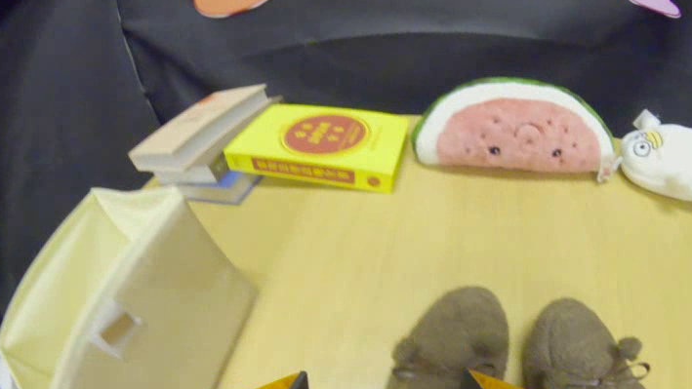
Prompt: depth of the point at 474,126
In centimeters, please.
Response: 38.6cm

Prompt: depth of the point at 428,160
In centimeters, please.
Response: 45.1cm

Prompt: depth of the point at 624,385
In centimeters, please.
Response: 10.0cm

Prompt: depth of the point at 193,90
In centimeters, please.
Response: 85.3cm

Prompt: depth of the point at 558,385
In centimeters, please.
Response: 13.6cm

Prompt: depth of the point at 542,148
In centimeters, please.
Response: 36.4cm

